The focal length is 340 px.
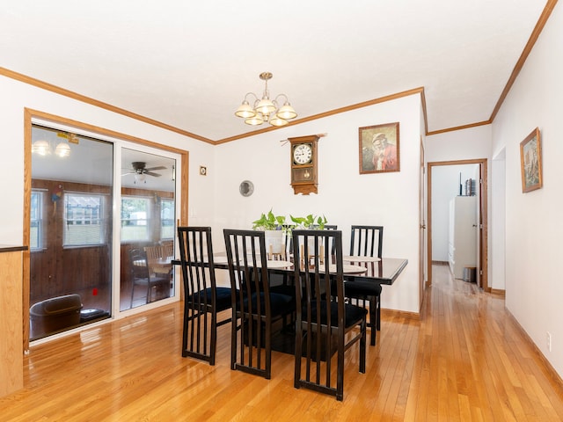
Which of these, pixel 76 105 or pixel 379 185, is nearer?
pixel 76 105

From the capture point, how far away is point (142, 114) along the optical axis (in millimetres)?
3904

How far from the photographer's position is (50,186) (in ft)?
10.4

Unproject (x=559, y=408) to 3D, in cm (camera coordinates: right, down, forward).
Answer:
(167, 119, 204)

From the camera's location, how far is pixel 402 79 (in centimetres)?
356

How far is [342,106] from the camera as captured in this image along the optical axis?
4266mm

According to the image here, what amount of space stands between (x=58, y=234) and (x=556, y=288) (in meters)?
4.18

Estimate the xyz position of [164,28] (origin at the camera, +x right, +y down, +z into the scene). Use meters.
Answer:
(-0.82, -1.27, 2.37)

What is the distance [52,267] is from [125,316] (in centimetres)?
100

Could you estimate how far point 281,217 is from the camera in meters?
2.90

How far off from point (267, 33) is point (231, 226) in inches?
121

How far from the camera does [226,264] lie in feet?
8.90

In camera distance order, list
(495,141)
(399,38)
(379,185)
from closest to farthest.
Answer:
(399,38)
(379,185)
(495,141)

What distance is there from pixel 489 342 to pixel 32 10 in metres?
4.34

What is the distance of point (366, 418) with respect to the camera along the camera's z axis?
1.94 m

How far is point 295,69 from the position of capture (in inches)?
124

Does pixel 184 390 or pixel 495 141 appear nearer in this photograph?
pixel 184 390

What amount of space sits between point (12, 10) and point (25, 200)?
1479mm

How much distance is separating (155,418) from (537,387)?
2478mm

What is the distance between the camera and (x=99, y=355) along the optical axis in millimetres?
2791

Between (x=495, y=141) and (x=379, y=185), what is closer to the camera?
(x=379, y=185)

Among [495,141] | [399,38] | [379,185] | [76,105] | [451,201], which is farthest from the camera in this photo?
[451,201]

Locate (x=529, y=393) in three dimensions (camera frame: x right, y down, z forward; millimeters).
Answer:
(1617, 1192, 2217)
